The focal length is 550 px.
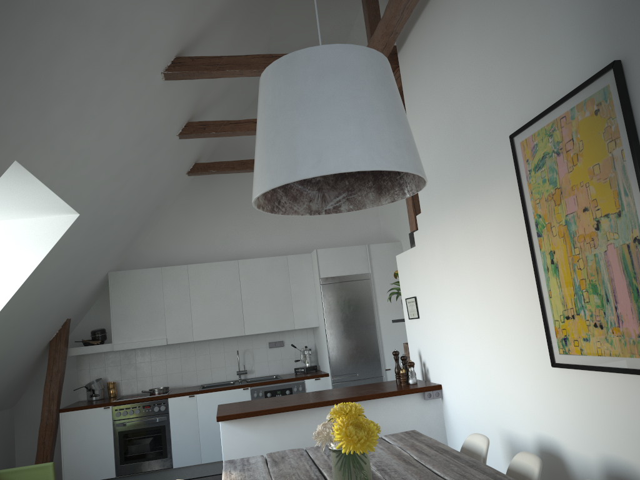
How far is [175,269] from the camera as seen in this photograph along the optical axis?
6.57m

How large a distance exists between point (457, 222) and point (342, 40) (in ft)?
12.3

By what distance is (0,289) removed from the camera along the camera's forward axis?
4359mm

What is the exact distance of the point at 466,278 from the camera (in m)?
3.60

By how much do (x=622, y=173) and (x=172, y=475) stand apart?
549 cm

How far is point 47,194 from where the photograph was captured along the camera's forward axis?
12.8 ft

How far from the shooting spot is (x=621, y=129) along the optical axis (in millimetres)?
2094

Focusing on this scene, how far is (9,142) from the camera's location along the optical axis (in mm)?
2999

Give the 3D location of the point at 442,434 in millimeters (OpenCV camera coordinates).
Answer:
(920, 1461, 4173)

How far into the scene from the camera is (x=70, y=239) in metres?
4.70

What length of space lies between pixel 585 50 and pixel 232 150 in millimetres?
5616

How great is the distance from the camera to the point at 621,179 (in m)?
2.12

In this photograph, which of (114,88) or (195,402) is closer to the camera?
(114,88)

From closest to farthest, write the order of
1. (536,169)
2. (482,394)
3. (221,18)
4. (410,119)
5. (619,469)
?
(619,469), (536,169), (482,394), (410,119), (221,18)

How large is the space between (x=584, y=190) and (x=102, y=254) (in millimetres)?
4857

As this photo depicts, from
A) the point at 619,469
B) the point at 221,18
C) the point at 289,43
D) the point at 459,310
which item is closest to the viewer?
the point at 619,469

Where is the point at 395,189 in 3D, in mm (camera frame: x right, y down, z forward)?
(330, -221, 2431)

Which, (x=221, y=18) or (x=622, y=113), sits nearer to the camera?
(x=622, y=113)

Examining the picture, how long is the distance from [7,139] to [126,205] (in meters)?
2.55

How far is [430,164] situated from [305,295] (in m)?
3.17

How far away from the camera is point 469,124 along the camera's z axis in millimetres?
3375

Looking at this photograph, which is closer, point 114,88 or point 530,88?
point 530,88

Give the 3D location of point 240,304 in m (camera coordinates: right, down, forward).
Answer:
(-0.95, 0.77, 6.63)
